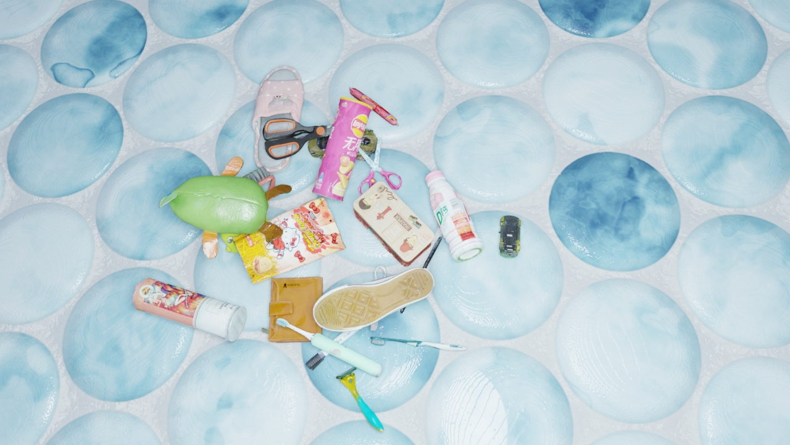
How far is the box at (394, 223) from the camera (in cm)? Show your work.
Opposite edges: (364, 191), (422, 253)
True size parallel to the image plane ≈ 17.6 cm
Apparent size = sqrt((422 - 364)^2 + (253 - 191)^2) = 85 px
Focal length ≈ 570 px
Depth = focal length * true size / apparent size = 570 * 17.6 / 85 = 118.0 cm
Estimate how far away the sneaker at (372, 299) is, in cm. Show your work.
Opposite edges: (312, 316), (433, 287)
True size parallel to the image plane ≈ 24.3 cm
Apparent size = sqrt((433 - 312)^2 + (316 - 287)^2) = 124 px
Depth = focal length * true size / apparent size = 570 * 24.3 / 124 = 111.7 cm
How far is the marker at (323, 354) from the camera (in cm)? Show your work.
Opposite edges: (307, 368), (351, 330)
True size parallel to the image plane ≈ 11.3 cm
Apparent size = sqrt((351 - 307)^2 + (368 - 330)^2) = 58 px
Depth = focal length * true size / apparent size = 570 * 11.3 / 58 = 111.1 cm
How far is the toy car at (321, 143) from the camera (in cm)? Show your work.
Opposite edges: (308, 144), (377, 142)
True size parallel to the image plane ≈ 15.4 cm
Apparent size = sqrt((377 - 308)^2 + (144 - 142)^2) = 69 px
Depth = focal length * true size / apparent size = 570 * 15.4 / 69 = 127.2 cm
